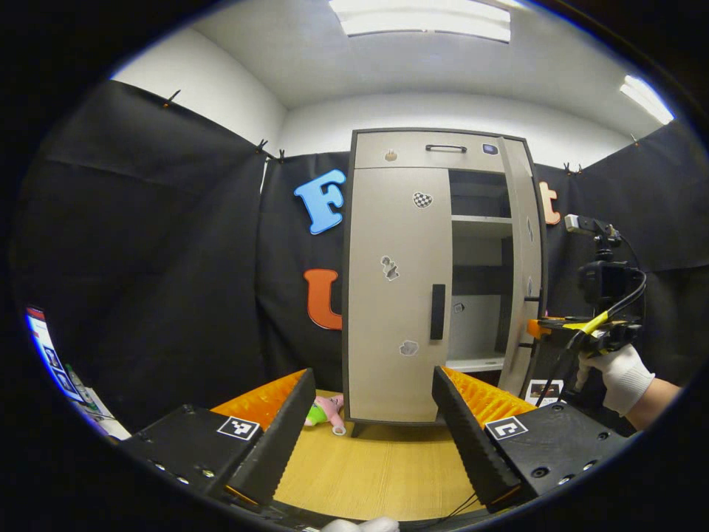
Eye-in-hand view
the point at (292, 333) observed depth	1052 mm.
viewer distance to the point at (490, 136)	498 mm.
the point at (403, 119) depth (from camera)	1302 mm.
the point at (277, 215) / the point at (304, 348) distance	733 mm.
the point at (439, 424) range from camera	511 mm.
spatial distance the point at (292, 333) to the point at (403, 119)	1638 mm.
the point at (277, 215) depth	1091 mm.
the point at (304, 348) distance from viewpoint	1044 mm.
